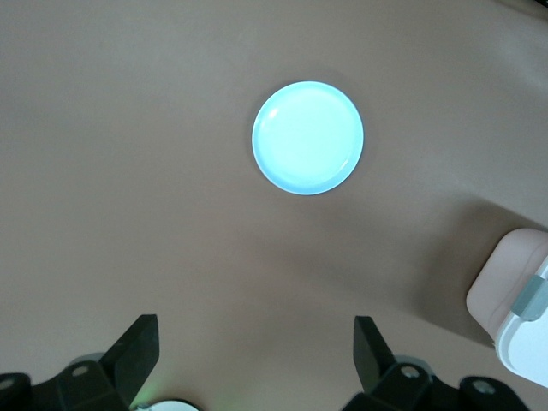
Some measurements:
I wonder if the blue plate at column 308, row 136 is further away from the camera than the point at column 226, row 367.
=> No.
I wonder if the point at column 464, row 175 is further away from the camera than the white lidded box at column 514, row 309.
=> Yes.
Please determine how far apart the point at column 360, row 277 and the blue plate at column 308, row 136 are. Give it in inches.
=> ~11.1 inches.
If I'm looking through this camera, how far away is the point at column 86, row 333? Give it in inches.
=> ~25.5 inches.
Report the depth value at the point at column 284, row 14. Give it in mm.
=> ~528 millimeters.
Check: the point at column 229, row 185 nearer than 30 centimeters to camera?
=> No.
